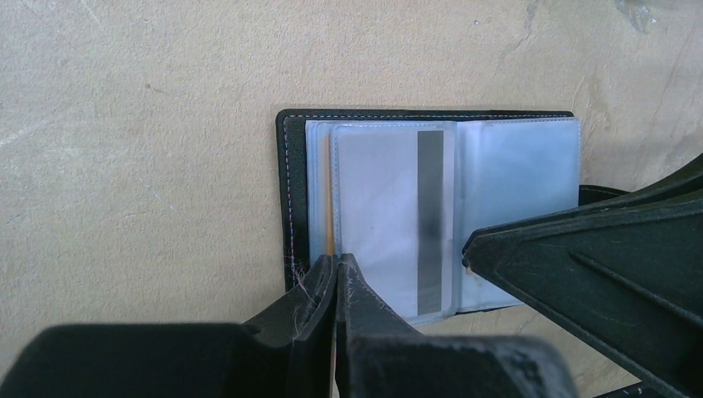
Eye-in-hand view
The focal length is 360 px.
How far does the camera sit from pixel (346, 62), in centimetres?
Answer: 15.6
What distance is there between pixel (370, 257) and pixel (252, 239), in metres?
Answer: 0.050
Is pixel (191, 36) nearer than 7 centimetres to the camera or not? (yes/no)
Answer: No.
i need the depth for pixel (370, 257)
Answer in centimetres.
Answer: 15.3
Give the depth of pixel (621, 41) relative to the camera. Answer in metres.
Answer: 0.213
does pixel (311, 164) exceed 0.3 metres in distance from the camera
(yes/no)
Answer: No.
